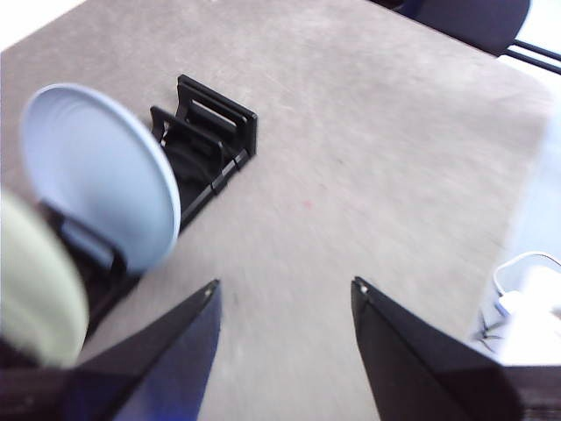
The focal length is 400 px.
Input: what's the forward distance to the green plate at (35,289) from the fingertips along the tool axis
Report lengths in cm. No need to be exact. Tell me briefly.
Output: 20 centimeters along the approach axis.
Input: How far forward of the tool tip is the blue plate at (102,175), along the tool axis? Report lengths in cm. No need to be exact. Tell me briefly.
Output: 28 centimeters or so.
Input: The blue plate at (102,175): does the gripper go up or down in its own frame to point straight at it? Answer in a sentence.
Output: It's down.
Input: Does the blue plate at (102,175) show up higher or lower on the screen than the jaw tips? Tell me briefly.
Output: The blue plate at (102,175) is higher in the image.
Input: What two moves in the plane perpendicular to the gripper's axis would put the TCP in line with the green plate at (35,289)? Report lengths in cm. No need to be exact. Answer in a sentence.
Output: Go 23 centimeters left and 12 centimeters down.
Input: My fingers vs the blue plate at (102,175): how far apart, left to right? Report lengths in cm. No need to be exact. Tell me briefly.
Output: Approximately 19 centimeters left.
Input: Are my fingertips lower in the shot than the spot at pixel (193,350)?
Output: No.
